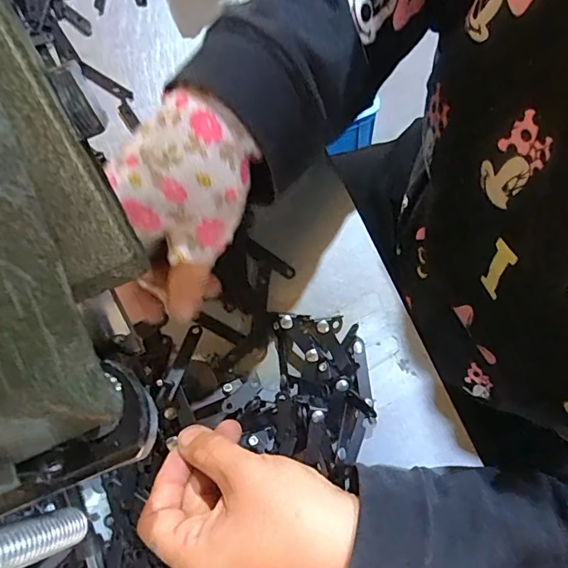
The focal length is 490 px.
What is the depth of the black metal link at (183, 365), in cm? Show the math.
Opposite edges: (198, 324), (168, 399)
True size ≈ 4.8 cm
Apparent size = sqrt((198 - 168)^2 + (399 - 324)^2) = 81 px
Depth = focal length * true size / apparent size = 490 * 4.8 / 81 = 29.0 cm
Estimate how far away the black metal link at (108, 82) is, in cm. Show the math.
Opposite edges: (77, 63), (133, 97)
True size ≈ 4.9 cm
Apparent size = sqrt((133 - 77)^2 + (97 - 63)^2) = 66 px
Depth = focal length * true size / apparent size = 490 * 4.9 / 66 = 36.4 cm
